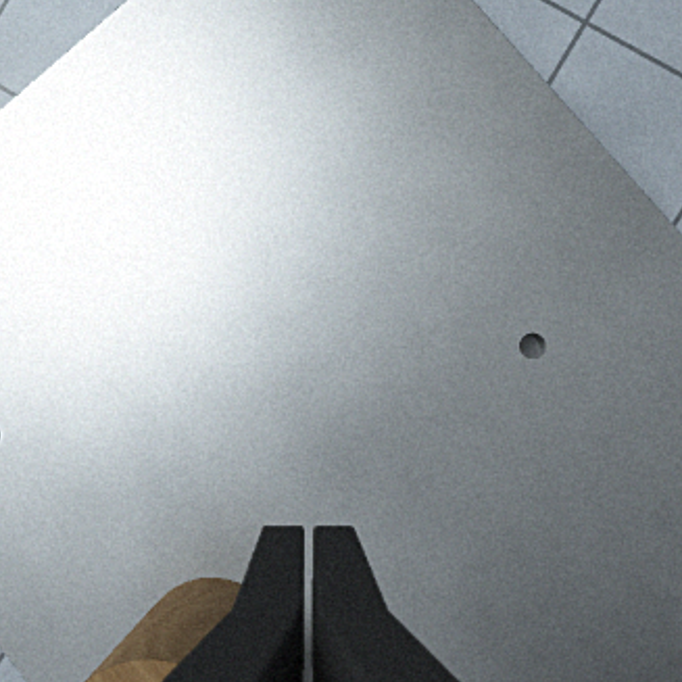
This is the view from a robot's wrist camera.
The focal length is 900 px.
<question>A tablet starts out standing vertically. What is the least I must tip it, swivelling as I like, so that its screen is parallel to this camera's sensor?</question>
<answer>around 87 deg</answer>
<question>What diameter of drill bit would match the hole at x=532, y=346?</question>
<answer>around 0.005m</answer>
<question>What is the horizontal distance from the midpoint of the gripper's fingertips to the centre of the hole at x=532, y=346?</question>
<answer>around 0.049m</answer>
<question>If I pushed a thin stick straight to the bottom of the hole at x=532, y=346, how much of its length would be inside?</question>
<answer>around 0.008m</answer>
